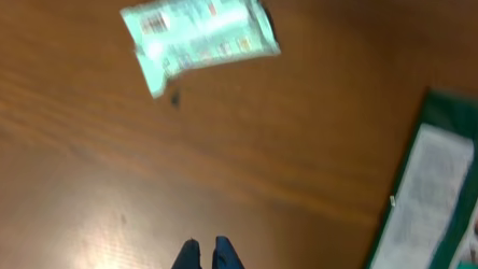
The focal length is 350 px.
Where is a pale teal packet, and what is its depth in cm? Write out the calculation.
Location: (202, 28)
Edges: (136, 54), (262, 8)
Size in pixels = √((262 − 136)² + (54 − 8)²) = 134 px
True size ≈ 13.4 cm
Distance from the camera = focal length × true size ÷ size in pixels = 350 × 13.4 ÷ 134 = 35.0 cm
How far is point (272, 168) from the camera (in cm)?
35.4
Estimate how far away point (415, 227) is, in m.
0.338
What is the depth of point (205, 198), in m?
0.358
